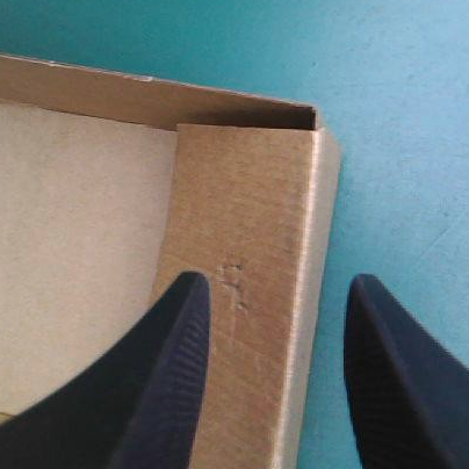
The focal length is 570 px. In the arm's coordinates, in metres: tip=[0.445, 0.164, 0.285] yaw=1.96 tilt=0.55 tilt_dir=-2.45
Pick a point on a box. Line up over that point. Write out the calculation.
Box: pixel (64, 187)
Where the gripper would land: (334, 281)
Error right in the image ≈ -0.159 m
Error up in the image ≈ 0.051 m
Image right, in the arm's axes = (cos(yaw), sin(yaw)) = (cos(1.96), sin(1.96)) = (-0.379, 0.925)
Image up, in the arm's axes = (-sin(yaw), cos(yaw)) = (-0.925, -0.379)
Move = error right × image right + error up × image up = -0.159 × (-0.379, 0.925) + 0.051 × (-0.925, -0.379) = (0.013, -0.166) m
New position = tip + move = (0.445, 0.164) + (0.013, -0.166) = (0.458, -0.002) m
Length of the move = √(0.013² + (-0.166)²) = 0.167 m
Already lined up (within 0.02 m)? 0.167 ≥ 0.02, so no
